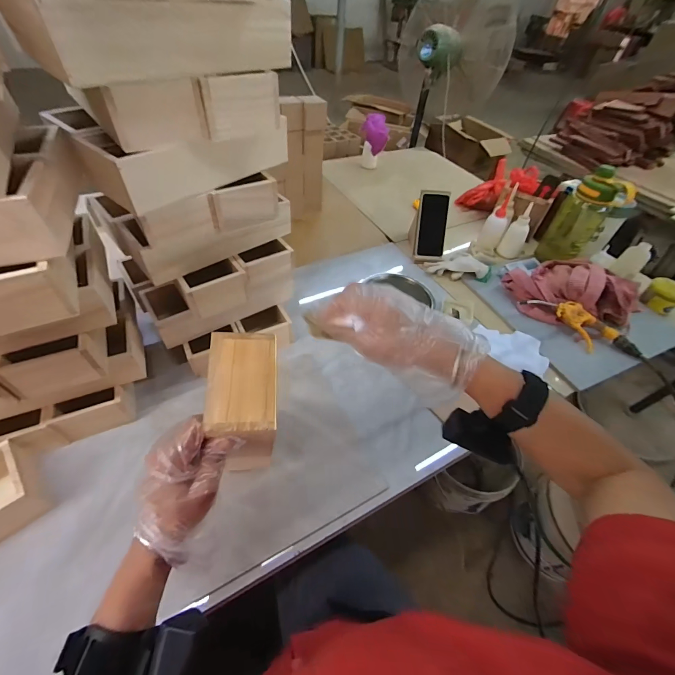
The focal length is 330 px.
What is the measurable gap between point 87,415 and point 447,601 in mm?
1033

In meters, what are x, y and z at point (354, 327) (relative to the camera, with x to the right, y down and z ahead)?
(0.017, -0.010, 0.325)

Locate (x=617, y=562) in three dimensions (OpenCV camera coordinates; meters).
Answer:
(0.183, 0.146, 0.213)

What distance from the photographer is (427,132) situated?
2400 mm

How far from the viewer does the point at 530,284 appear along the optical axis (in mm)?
826

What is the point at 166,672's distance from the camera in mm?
241

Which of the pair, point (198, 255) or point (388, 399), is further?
point (388, 399)

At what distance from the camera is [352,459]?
54.9 cm

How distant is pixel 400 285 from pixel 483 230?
1.502ft

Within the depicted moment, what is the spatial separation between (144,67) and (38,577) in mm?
625

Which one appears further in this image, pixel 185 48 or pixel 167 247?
pixel 167 247

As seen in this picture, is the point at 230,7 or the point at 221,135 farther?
the point at 221,135

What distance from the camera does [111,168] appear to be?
368 mm

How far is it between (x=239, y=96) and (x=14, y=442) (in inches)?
22.70

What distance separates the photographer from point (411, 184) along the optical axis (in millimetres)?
1277

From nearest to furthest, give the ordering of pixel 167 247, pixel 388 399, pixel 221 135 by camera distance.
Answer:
pixel 221 135, pixel 167 247, pixel 388 399

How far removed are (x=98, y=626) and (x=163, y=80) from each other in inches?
20.12

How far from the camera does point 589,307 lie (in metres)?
0.784

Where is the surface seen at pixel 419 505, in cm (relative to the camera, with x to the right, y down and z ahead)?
(27.1, 55.7, 108.4)

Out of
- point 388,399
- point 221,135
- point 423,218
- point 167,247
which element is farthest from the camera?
point 423,218

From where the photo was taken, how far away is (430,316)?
311 mm

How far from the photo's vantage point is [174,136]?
0.395 meters

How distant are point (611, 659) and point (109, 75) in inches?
23.67
